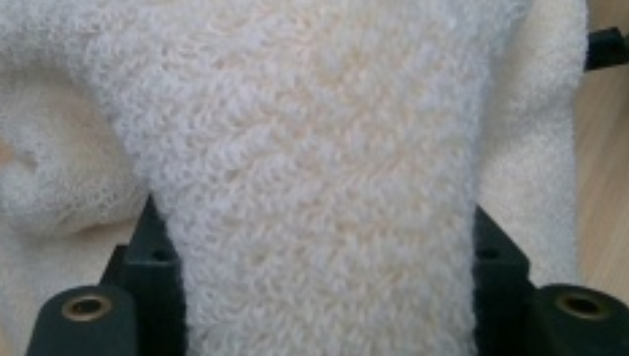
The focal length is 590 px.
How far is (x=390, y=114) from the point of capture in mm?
79

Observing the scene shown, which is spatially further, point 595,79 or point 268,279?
point 595,79

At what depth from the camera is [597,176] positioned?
37.7 centimetres

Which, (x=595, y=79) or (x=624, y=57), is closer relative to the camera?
(x=624, y=57)

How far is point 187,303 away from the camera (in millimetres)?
78

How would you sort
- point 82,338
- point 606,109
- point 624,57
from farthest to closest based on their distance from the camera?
point 606,109
point 624,57
point 82,338

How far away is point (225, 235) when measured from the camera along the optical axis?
76 mm

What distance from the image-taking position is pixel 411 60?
82 mm

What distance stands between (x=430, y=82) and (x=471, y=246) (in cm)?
2.3

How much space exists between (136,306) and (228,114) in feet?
0.095

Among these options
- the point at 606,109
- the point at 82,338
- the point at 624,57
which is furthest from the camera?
the point at 606,109

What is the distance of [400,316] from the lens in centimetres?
7.5

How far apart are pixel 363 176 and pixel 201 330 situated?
0.097ft

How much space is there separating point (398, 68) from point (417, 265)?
2.6 cm

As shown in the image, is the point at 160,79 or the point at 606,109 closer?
the point at 160,79

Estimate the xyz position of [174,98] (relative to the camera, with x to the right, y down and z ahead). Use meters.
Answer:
(-0.020, -0.011, 0.079)

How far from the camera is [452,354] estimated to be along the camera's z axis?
0.076 metres

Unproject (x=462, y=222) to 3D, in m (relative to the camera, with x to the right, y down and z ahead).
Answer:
(0.019, 0.006, 0.081)

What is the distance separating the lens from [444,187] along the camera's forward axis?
0.262 feet

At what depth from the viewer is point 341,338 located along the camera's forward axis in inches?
2.90

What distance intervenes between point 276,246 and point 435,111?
0.093 feet

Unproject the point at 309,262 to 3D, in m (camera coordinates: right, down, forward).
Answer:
(-0.001, 0.011, 0.075)

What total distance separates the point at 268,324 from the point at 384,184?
0.023m
